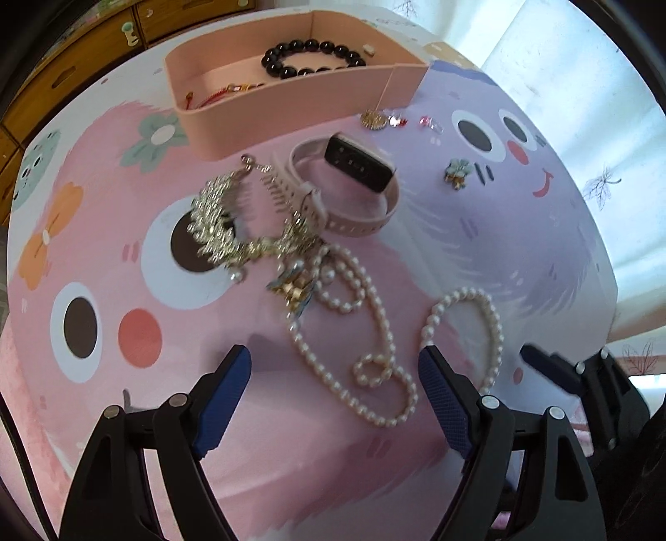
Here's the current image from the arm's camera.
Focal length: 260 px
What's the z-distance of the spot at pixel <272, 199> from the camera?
14.4 centimetres
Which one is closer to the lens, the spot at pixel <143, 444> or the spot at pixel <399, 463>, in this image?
the spot at pixel <143, 444>
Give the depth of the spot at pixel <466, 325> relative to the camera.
14.7 centimetres
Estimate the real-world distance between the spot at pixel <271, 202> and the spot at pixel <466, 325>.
14.3 centimetres
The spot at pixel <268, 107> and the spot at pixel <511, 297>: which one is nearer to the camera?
the spot at pixel <268, 107>
